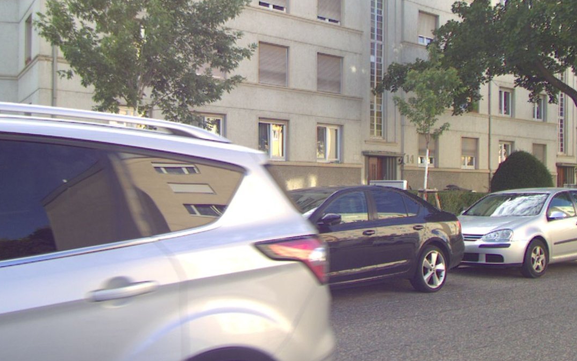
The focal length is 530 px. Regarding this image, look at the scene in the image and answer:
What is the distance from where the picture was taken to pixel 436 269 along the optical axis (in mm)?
7792

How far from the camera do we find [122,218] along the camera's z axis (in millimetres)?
1825

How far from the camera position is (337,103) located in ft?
80.5

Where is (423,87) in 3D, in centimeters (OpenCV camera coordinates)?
(371, -250, 1543)

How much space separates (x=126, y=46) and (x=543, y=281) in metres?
7.30

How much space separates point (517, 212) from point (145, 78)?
728 cm

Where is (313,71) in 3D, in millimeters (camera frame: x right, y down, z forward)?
(1063, -4653, 23839)

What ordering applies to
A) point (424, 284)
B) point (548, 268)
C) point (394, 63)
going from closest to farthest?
point (424, 284) → point (548, 268) → point (394, 63)

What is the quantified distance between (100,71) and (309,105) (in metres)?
14.4

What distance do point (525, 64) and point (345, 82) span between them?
23.7ft

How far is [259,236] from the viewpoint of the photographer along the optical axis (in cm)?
222

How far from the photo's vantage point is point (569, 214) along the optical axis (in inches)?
401

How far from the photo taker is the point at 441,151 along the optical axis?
29.3 meters

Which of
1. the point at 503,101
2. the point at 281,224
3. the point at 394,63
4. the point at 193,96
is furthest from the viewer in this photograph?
the point at 503,101

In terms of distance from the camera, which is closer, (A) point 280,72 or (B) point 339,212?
(B) point 339,212

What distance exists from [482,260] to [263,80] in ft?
46.9

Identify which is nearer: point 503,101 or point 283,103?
point 283,103

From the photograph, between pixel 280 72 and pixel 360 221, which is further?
pixel 280 72

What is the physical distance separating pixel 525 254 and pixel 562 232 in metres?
1.20

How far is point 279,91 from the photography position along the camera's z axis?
2240cm

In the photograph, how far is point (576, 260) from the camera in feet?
36.2

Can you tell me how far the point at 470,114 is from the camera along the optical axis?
30930 millimetres

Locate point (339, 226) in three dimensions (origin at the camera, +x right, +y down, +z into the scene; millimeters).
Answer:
(226, 208, 2519)
